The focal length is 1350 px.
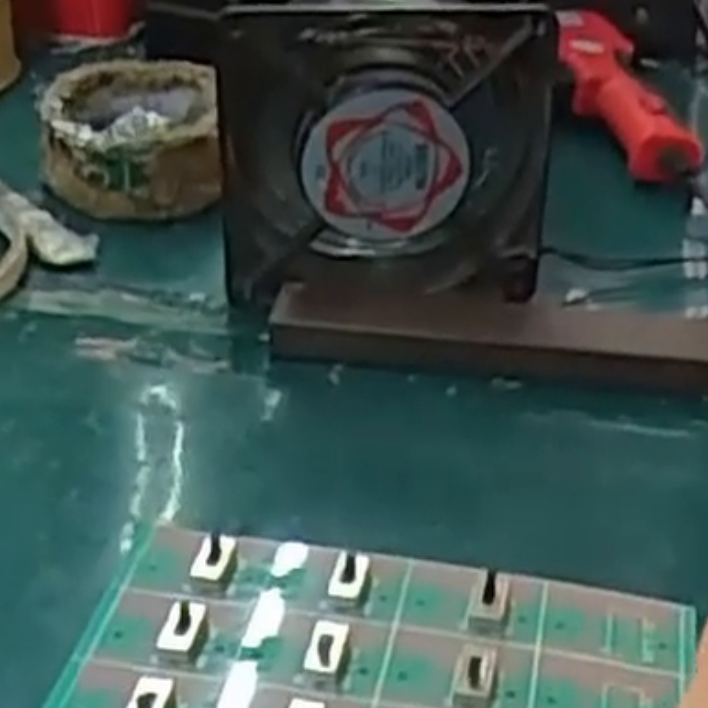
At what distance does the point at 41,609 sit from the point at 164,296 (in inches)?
6.38

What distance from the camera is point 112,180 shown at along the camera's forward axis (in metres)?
0.557

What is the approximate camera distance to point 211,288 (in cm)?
52.6

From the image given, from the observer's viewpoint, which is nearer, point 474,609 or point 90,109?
point 474,609

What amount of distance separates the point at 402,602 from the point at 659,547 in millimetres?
151

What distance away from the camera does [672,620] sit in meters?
0.291

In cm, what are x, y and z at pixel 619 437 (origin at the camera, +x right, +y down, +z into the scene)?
(8.9, 2.8, 45.1)

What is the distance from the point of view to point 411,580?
296 mm

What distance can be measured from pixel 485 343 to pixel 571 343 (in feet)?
0.100

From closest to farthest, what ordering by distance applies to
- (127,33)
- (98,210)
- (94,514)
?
(94,514)
(98,210)
(127,33)

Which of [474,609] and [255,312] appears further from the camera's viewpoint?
[255,312]

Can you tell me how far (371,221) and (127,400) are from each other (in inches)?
4.37

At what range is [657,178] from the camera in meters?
0.592

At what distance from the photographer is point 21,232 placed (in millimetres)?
546

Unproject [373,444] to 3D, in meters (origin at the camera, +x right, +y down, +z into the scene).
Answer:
(0.007, 0.030, 0.451)

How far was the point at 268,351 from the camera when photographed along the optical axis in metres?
0.491

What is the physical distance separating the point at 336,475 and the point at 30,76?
330 millimetres

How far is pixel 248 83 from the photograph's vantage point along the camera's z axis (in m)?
0.476

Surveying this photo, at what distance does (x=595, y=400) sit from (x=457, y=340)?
0.173 feet

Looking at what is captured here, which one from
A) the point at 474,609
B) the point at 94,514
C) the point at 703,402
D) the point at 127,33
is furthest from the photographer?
the point at 127,33

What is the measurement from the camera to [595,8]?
0.712 m

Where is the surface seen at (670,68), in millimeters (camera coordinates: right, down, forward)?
(164, -148, 687)

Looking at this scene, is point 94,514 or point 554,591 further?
point 94,514
